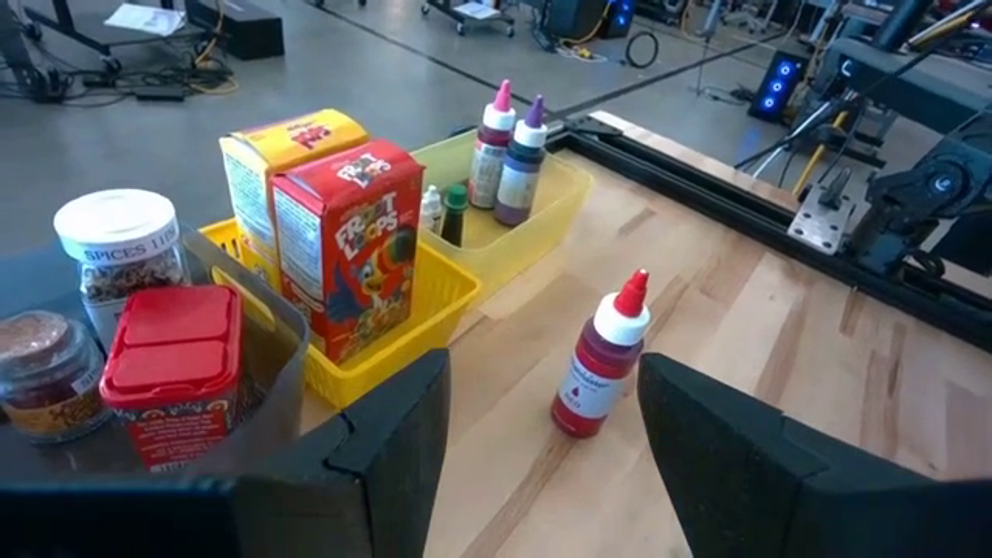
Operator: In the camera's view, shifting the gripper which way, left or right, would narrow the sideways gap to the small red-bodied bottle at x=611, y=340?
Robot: right
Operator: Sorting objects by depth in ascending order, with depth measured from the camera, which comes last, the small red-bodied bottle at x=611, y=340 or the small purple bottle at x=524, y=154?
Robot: the small purple bottle
